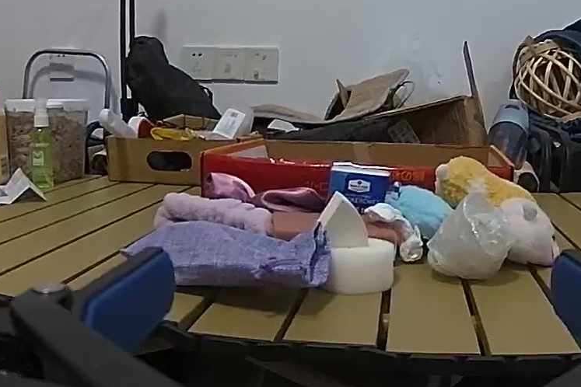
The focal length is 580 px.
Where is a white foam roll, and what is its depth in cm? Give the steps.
Pixel: (356, 270)
Edge pixels: (330, 266), (393, 266)
Apparent span = 393 - 330 = 63 px
Physical span ≈ 4.5 cm
Depth = focal length × physical span / apparent span = 580 × 4.5 / 63 = 41.4 cm
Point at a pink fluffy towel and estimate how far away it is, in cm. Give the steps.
Pixel: (183, 203)
Edge pixels: (159, 207), (271, 218)
Apparent span = √((271 - 159)² + (218 - 207)²) = 113 px
Physical span ≈ 9.5 cm
Depth = focal length × physical span / apparent span = 580 × 9.5 / 113 = 48.8 cm
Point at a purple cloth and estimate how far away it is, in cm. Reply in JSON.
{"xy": [205, 252], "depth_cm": 36.3}
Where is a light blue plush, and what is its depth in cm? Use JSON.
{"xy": [421, 207], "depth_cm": 48.1}
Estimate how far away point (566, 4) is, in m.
1.33
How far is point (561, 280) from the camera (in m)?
0.12
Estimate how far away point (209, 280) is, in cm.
35.9
